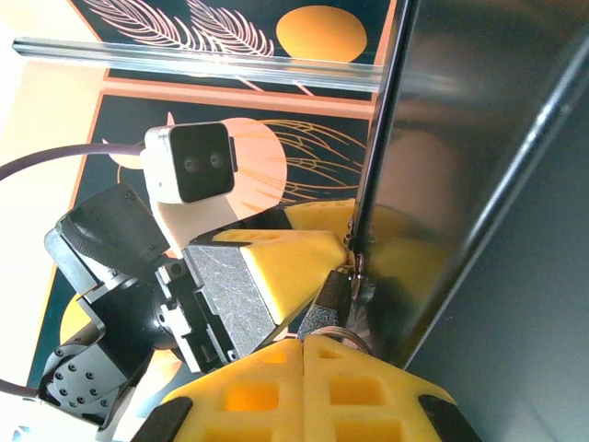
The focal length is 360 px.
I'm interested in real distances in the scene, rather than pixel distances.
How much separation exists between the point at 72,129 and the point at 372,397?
933mm

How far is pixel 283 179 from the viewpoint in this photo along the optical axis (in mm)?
770

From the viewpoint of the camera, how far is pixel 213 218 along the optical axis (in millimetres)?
226

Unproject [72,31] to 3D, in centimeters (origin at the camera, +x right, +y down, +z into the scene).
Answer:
(-49.3, -42.8, 79.9)

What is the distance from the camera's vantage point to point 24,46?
832mm

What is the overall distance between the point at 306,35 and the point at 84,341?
0.670 m

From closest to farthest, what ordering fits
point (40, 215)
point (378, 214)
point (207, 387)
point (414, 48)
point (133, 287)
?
point (207, 387) → point (414, 48) → point (378, 214) → point (133, 287) → point (40, 215)

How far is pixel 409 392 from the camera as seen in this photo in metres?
0.064

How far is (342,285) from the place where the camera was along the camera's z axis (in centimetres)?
13.5

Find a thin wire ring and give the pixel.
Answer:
(348, 333)

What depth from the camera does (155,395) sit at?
68.6 cm

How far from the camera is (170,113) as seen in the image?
2.657 feet

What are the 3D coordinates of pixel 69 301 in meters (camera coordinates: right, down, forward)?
(-0.454, 0.155, 0.727)

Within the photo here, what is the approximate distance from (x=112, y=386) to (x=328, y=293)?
0.685 ft

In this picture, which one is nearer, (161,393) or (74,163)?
(161,393)

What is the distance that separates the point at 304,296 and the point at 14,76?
1.034 metres

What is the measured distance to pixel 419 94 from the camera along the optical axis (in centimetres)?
9.7

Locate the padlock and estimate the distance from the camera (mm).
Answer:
(329, 308), 123 mm

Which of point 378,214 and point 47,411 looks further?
point 47,411
